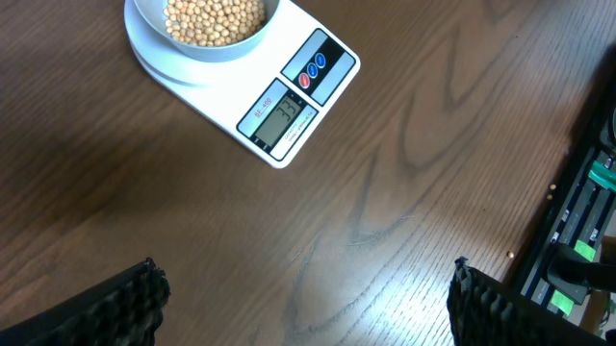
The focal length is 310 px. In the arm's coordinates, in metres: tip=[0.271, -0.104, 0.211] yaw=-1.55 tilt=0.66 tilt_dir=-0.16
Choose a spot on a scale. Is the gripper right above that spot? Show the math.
Scale: pixel (266, 94)
Going straight down, the gripper lands at: (278, 248)
Gap right in the picture: about -0.017 m
Gap up in the picture: about 0.149 m
Picture right, in the arm's axes = (cos(yaw), sin(yaw)) = (cos(-1.55), sin(-1.55)) = (0.021, -1.000)
Picture up, in the arm's axes = (-sin(yaw), cos(yaw)) = (1.000, 0.021)
Move = gap right * picture right + gap up * picture up = -0.017 * (0.021, -1.000) + 0.149 * (1.000, 0.021) = (0.149, 0.020) m
New position = tip + move = (0.271, -0.104) + (0.149, 0.020) = (0.420, -0.084) m
Length of the move = sqrt(0.149^2 + 0.020^2) = 0.150 m
Lined up (within 0.02 m)? 0.150 >= 0.02, so no
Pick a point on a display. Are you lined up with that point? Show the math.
Display: pixel (285, 111)
Going straight down, the gripper lands at: (278, 248)
Gap right in the picture: about 0.003 m
Gap up in the picture: about 0.134 m
Picture right, in the arm's axes = (cos(yaw), sin(yaw)) = (cos(-1.55), sin(-1.55)) = (0.021, -1.000)
Picture up, in the arm's axes = (-sin(yaw), cos(yaw)) = (1.000, 0.021)
Move = gap right * picture right + gap up * picture up = 0.003 * (0.021, -1.000) + 0.134 * (1.000, 0.021) = (0.134, 0.000) m
New position = tip + move = (0.271, -0.104) + (0.134, 0.000) = (0.405, -0.104) m
Length of the move = sqrt(0.134^2 + 0.000^2) = 0.134 m
Lined up (within 0.02 m)? 0.134 >= 0.02, so no
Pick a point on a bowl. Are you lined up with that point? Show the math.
Bowl: pixel (225, 53)
Going straight down, the gripper lands at: (278, 248)
Gap right in the picture: about -0.052 m
Gap up in the picture: about 0.163 m
Picture right, in the arm's axes = (cos(yaw), sin(yaw)) = (cos(-1.55), sin(-1.55)) = (0.021, -1.000)
Picture up, in the arm's axes = (-sin(yaw), cos(yaw)) = (1.000, 0.021)
Move = gap right * picture right + gap up * picture up = -0.052 * (0.021, -1.000) + 0.163 * (1.000, 0.021) = (0.162, 0.055) m
New position = tip + move = (0.271, -0.104) + (0.162, 0.055) = (0.433, -0.049) m
Length of the move = sqrt(0.162^2 + 0.055^2) = 0.171 m
Lined up (within 0.02 m)? 0.171 >= 0.02, so no
